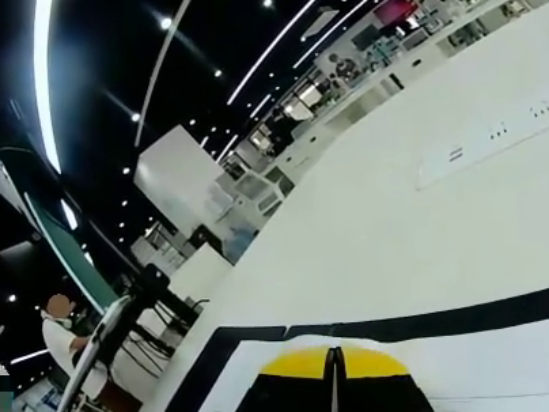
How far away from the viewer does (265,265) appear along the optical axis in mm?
401

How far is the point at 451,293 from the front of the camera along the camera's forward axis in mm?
110

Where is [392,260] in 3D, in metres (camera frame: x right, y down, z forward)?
(0.076, 0.035, 0.173)

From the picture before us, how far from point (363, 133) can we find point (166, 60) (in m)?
3.69

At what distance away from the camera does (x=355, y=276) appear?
19.4cm

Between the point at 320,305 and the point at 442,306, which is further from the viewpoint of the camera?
the point at 320,305

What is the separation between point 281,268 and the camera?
0.34m

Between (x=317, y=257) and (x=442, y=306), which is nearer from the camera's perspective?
(x=442, y=306)

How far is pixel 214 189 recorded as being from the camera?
12.896 ft

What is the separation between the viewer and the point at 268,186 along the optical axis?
3198mm

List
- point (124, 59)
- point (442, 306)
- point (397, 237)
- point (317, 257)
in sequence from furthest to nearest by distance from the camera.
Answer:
point (124, 59) → point (317, 257) → point (397, 237) → point (442, 306)

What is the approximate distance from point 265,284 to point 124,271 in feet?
1.14

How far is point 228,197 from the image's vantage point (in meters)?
3.78

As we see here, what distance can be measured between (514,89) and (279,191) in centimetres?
294.5

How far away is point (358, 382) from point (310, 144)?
254.9cm

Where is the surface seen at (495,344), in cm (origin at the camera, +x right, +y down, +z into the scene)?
(7.1, 4.6, 6.6)

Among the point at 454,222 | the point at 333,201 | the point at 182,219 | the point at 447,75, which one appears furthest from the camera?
the point at 182,219

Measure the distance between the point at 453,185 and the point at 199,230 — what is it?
4409 millimetres

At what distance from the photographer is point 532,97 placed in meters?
0.16

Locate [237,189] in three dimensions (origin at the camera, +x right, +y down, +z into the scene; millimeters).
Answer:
(-464, -202, 3537)

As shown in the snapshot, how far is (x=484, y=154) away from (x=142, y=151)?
5.16m

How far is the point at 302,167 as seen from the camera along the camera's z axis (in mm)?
2731
